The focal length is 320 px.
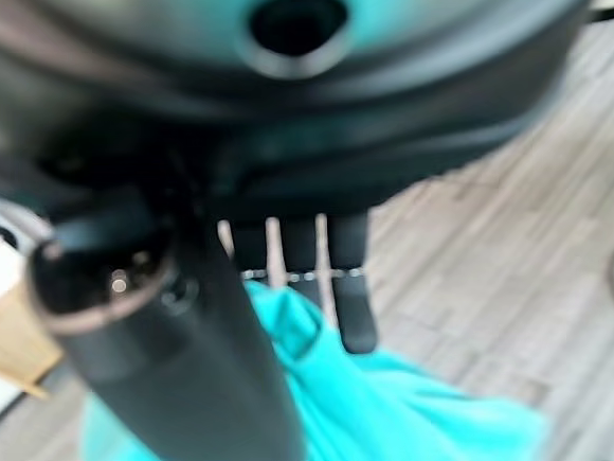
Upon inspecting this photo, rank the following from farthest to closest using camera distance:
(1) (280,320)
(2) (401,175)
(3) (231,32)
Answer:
1. (1) (280,320)
2. (2) (401,175)
3. (3) (231,32)

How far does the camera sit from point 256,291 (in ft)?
0.44

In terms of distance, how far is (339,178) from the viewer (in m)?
0.06

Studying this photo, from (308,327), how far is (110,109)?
0.10m

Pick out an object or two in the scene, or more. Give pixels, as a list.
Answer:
- teal cloth [402,420]

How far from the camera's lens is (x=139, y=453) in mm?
96

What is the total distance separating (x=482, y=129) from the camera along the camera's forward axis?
0.186ft

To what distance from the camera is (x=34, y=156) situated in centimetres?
5.0

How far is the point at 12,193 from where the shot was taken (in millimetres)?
51

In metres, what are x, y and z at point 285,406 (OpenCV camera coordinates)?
(-0.005, 0.041, 0.072)

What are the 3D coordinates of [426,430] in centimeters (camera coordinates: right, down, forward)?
(4.8, 8.1, 12.7)

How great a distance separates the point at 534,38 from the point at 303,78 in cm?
3.3

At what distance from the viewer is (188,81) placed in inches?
1.67

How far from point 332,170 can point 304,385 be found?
9.3 cm

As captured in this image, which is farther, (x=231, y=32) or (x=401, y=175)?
(x=401, y=175)

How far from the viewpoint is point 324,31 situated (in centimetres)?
4.3

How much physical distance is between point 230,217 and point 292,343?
2.57 inches
